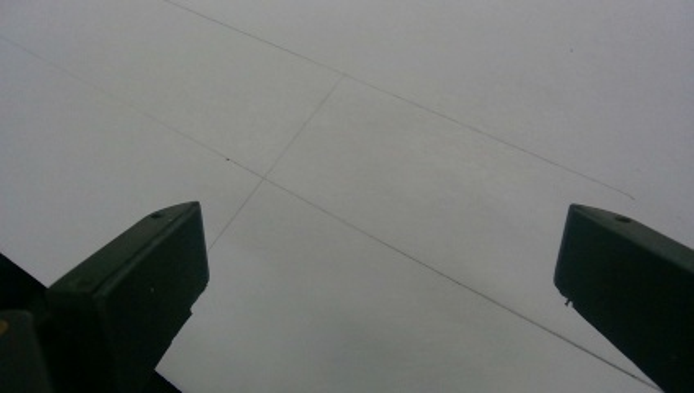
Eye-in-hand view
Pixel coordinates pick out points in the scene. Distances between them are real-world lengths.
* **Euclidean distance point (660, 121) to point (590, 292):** 20.3 centimetres
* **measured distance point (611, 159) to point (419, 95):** 11.9 centimetres
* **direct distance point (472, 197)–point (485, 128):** 4.9 centimetres
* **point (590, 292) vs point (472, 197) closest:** point (590, 292)
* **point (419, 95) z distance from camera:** 23.2 centimetres
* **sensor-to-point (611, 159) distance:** 20.8 centimetres
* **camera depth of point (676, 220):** 19.2 centimetres
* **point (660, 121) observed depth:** 21.9 centimetres
